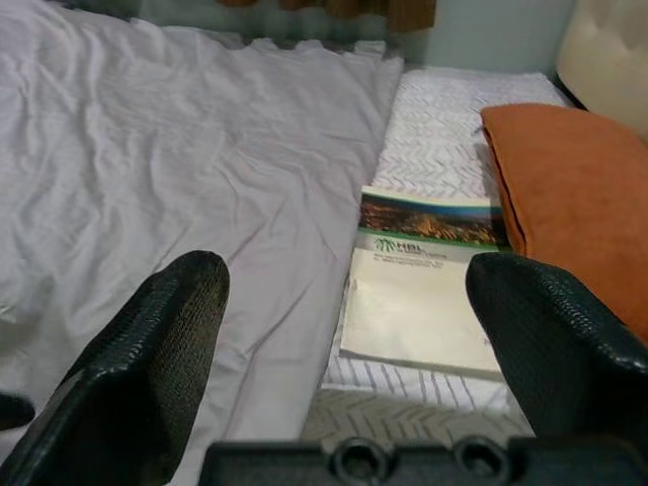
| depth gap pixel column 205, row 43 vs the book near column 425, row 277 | 55 cm |
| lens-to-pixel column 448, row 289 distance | 46 cm |
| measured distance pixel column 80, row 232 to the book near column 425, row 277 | 40 cm |
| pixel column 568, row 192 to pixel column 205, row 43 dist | 93 cm |
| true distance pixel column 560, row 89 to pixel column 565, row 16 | 17 cm |
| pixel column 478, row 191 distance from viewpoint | 62 cm |
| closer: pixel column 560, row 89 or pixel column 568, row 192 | pixel column 568, row 192 |
